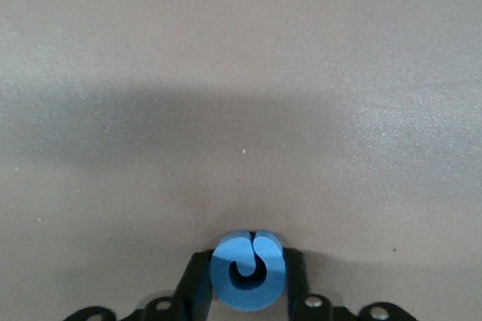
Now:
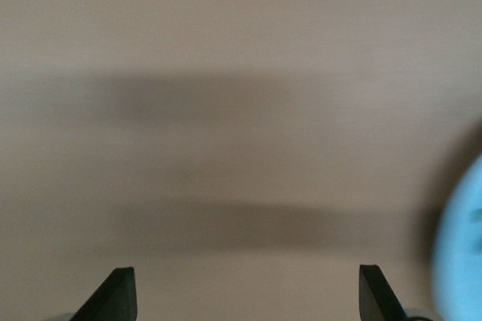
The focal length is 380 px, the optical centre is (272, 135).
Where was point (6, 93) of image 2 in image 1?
[92, 67]
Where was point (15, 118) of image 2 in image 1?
[100, 105]
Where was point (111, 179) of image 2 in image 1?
[236, 207]
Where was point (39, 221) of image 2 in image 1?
[116, 263]
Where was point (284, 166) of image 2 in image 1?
out of view
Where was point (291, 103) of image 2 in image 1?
out of view
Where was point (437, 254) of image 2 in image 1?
out of view
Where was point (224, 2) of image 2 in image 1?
out of view
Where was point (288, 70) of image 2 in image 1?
out of view
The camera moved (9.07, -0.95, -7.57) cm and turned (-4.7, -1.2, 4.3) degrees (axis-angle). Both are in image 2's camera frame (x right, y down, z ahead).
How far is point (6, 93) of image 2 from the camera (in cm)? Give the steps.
In image 1: (92, 67)
Lens distortion: small
With the camera's turn undone = (92, 67) rotated by (4.7, 1.2, -4.3) degrees = (93, 49)
Disparity in x = 93 - 6 = 87 px
Pixels from centre = 93 - 272 = -179 px
Depth = (focal length * move right - pixels from centre * move ahead) / disparity = (380 * 9.07 - (-179) * (-7.57)) / 87 = (3446.6 - 1355.03) / 87 = 2091.57 / 87 = 24.0 cm
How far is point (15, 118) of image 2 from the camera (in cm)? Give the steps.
In image 1: (100, 105)
Lens distortion: small
With the camera's turn undone = (100, 105) rotated by (4.7, 1.2, -4.3) degrees = (105, 87)
Disparity in x = 105 - 15 = 90 px
Pixels from centre = 105 - 272 = -167 px
Depth = (focal length * move right - pixels from centre * move ahead) / disparity = (380 * 9.07 - (-167) * (-7.57)) / 90 = (3446.6 - 1264.19) / 90 = 2182.41 / 90 = 24.2 cm
